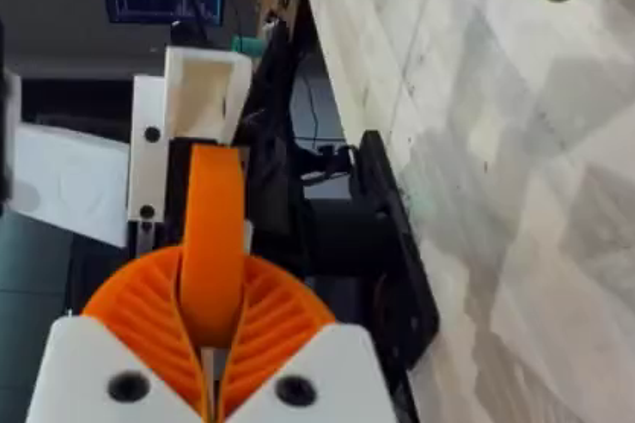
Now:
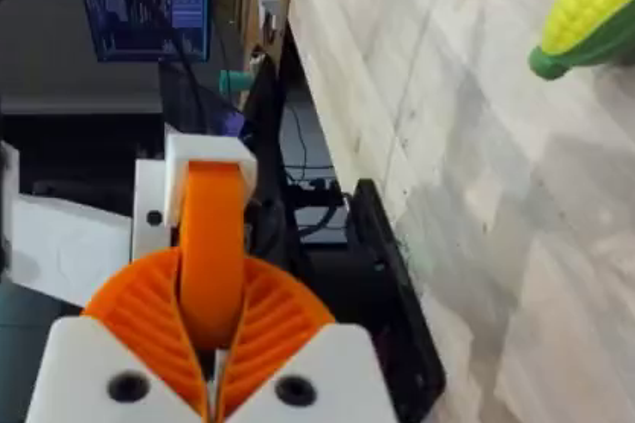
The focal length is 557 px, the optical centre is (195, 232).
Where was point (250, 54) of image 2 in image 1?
[264, 19]
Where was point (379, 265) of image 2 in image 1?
[381, 213]
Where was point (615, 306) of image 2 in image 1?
[608, 229]
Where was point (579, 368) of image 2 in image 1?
[569, 295]
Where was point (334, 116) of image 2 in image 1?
[343, 70]
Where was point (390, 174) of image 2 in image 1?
[396, 123]
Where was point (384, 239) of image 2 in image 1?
[387, 188]
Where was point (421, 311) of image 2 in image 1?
[419, 256]
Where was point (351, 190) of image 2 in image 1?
[356, 143]
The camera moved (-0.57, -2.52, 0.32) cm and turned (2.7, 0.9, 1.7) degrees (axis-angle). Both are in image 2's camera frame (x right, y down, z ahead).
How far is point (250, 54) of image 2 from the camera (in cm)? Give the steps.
Same point in image 1: (264, 19)
Lens distortion: small
With the camera's turn undone = (264, 19) rotated by (-2.7, -0.9, -1.7) degrees = (248, 47)
Shift in y = 47 − 54 = -7 px, too small to triangulate
Depth by eye ≈ 184.6 cm
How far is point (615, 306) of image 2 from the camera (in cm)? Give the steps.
Same point in image 1: (608, 229)
Lens distortion: small
With the camera's turn undone = (608, 229) rotated by (-2.7, -0.9, -1.7) degrees = (595, 243)
Shift in y = 243 − 306 = -63 px
Pixels from centre = 243 − 232 = 11 px
Depth = (focal length × move down − pixels from centre × move ahead) ÷ shift = (557 × (-2.52) − 11 × 0.32) ÷ (-63) = (-1403.64 − 3.52) ÷ (-63) = -1407.16 ÷ (-63) = 22.3 cm
